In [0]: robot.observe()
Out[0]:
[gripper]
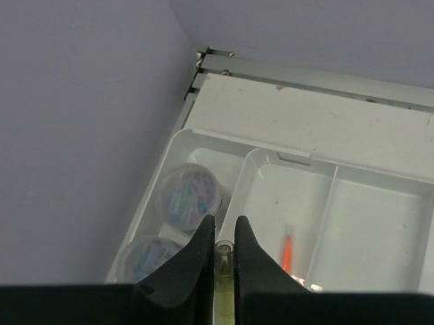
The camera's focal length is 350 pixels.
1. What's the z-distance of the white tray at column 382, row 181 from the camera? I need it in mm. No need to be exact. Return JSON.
{"answer_mm": 292}
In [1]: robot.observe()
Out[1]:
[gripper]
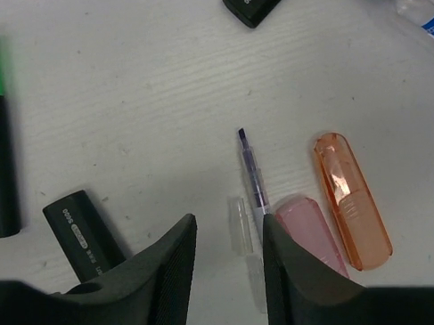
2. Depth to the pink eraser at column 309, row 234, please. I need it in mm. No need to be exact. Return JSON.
{"answer_mm": 192}
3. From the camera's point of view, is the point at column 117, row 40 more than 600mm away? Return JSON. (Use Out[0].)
{"answer": false}
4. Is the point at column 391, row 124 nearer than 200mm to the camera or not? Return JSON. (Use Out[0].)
{"answer": false}
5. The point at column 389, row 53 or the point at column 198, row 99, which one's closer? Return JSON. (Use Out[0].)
{"answer": "point at column 389, row 53"}
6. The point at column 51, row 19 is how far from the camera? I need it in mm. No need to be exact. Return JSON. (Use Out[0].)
{"answer_mm": 277}
